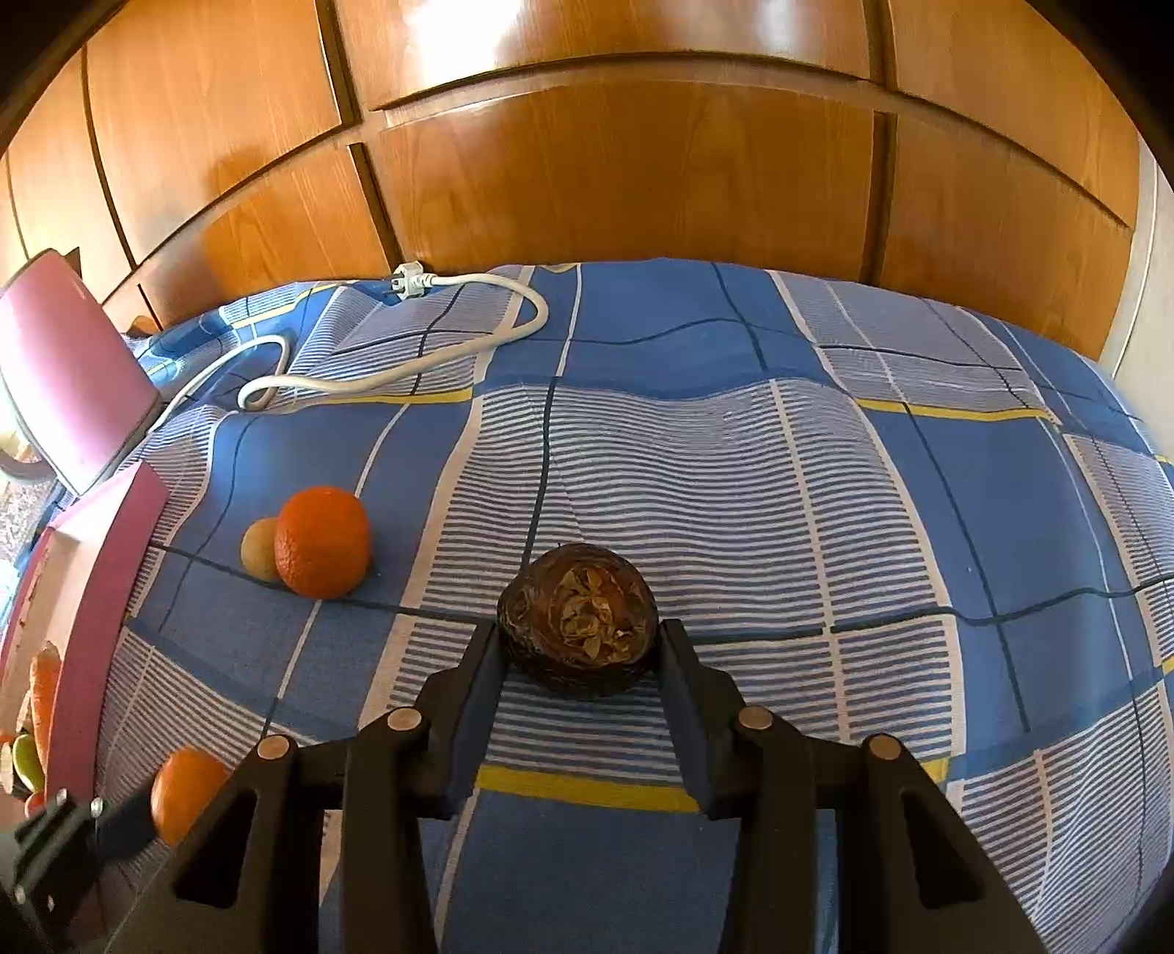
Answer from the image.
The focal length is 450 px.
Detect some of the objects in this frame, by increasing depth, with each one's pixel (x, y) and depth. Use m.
orange fruit: [322, 540], 0.125 m
small tan ball: [257, 552], 0.138 m

